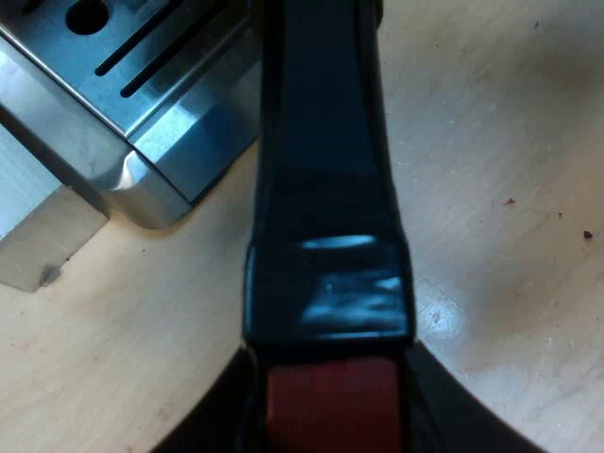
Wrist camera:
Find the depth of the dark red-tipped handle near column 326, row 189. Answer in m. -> 0.090 meters
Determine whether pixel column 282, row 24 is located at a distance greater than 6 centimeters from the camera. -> yes
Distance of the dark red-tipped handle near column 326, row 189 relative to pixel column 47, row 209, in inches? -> 7.4 inches
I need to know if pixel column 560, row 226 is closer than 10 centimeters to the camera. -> no
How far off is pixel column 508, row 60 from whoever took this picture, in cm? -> 30.2 centimeters
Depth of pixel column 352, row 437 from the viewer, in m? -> 0.084 meters
